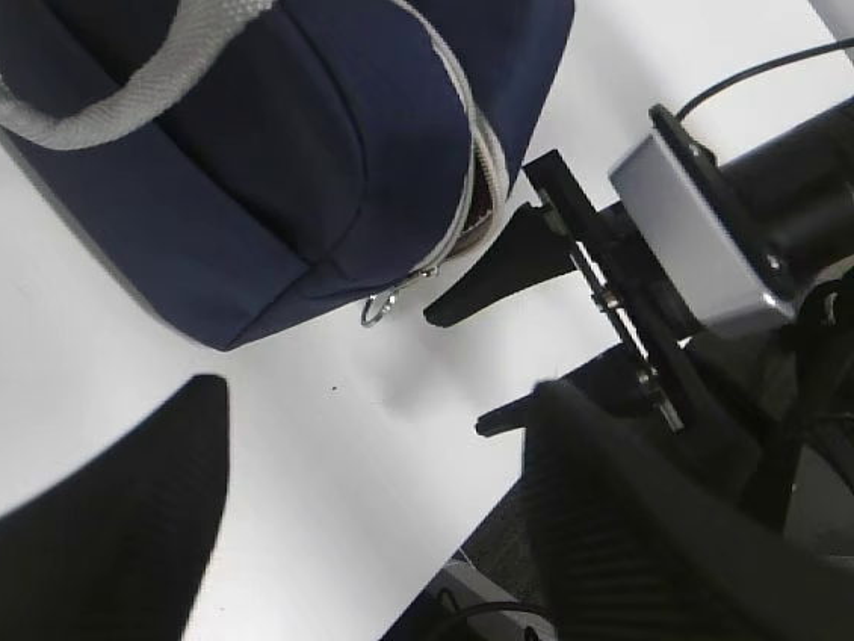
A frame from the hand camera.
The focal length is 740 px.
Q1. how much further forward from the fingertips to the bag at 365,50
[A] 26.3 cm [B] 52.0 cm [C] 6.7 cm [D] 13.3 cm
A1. C

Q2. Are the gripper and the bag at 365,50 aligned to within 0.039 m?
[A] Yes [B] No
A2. B

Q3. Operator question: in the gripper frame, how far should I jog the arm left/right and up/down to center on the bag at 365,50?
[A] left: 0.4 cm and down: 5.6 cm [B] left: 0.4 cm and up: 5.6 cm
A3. B

